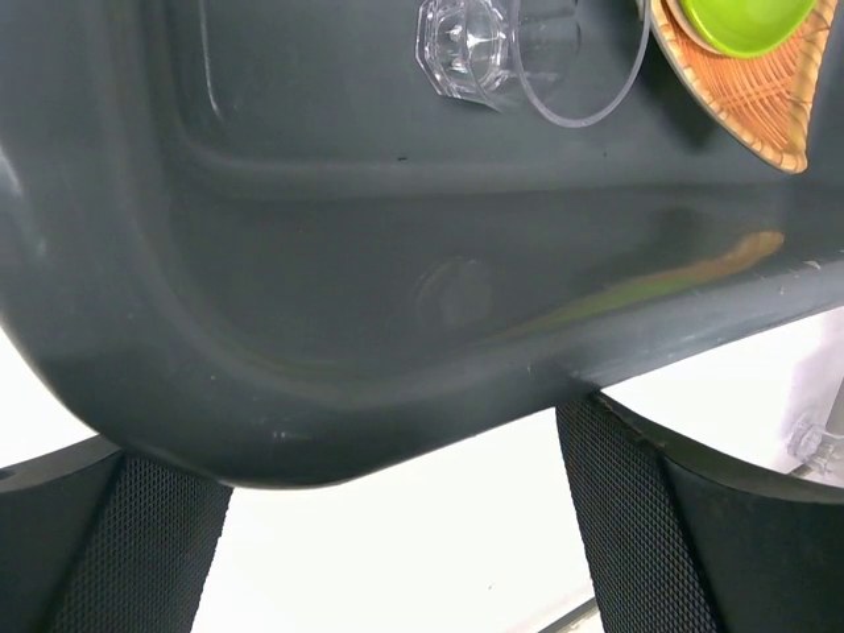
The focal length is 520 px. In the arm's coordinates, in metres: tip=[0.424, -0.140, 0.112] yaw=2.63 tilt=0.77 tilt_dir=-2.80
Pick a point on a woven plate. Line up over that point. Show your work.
Woven plate: at (760, 98)
Spot straight below the gripper: (291, 297)
Gap right in the picture ≈ 0.258 m
Gap up in the picture ≈ 0.091 m
Picture right, in the arm's axes = (cos(yaw), sin(yaw)) = (cos(2.63), sin(2.63)) = (-0.872, 0.490)
Picture up, in the arm's axes = (-sin(yaw), cos(yaw)) = (-0.490, -0.872)
Move = gap right · picture right + gap up · picture up = 0.258 · (-0.872, 0.490) + 0.091 · (-0.490, -0.872) = (-0.270, 0.047) m
Goal = tip + move = (0.424, -0.140) + (-0.270, 0.047) = (0.154, -0.093) m
Distance to move = √((-0.270)² + 0.047²) = 0.274 m
Lined up before moving (within 0.02 m)? 0.274 ≥ 0.02, so no
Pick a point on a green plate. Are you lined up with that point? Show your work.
Green plate: at (740, 27)
Spot straight below the gripper: (291, 297)
Gap right in the picture ≈ 0.234 m
Gap up in the picture ≈ 0.124 m
Picture right, in the arm's axes = (cos(yaw), sin(yaw)) = (cos(2.63), sin(2.63)) = (-0.872, 0.490)
Picture up, in the arm's axes = (-sin(yaw), cos(yaw)) = (-0.490, -0.872)
Move = gap right · picture right + gap up · picture up = 0.234 · (-0.872, 0.490) + 0.124 · (-0.490, -0.872) = (-0.265, 0.007) m
Goal = tip + move = (0.424, -0.140) + (-0.265, 0.007) = (0.159, -0.133) m
Distance to move = √((-0.265)² + 0.007²) = 0.265 m
Lined up (within 0.02 m)? 0.265 ≥ 0.02, so no
